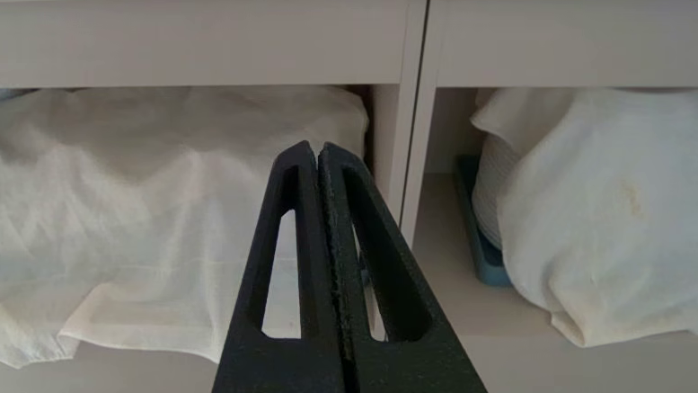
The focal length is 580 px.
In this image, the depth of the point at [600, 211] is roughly 77.9 cm.
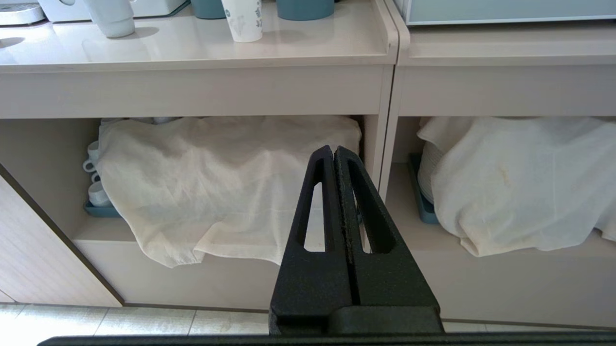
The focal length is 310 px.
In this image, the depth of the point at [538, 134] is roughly 65.7 cm.
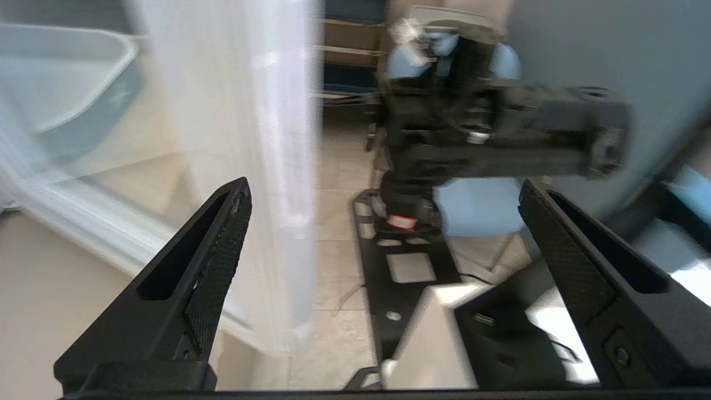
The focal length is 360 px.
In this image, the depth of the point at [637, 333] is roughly 7.4 cm.
